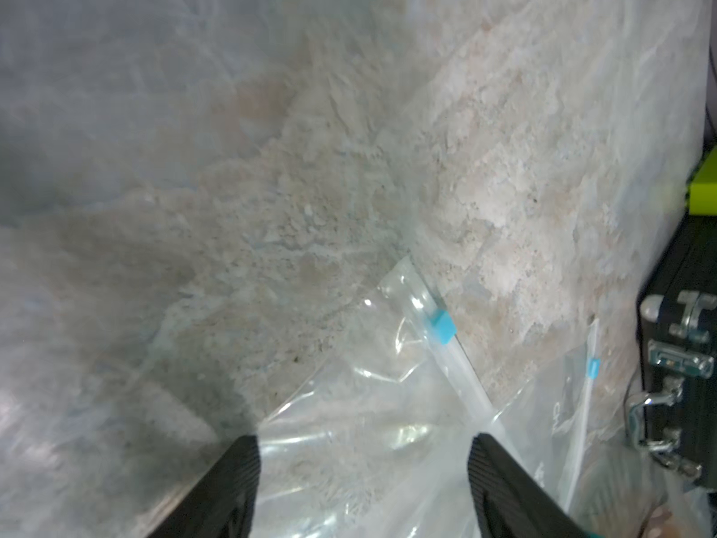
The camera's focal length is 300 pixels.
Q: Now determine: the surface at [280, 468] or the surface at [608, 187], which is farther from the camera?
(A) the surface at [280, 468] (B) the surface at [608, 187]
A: (B)
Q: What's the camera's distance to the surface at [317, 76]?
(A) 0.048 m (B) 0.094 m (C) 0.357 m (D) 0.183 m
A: (B)
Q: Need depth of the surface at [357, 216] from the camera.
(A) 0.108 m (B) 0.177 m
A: (A)
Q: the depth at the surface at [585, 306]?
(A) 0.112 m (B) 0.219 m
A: (B)
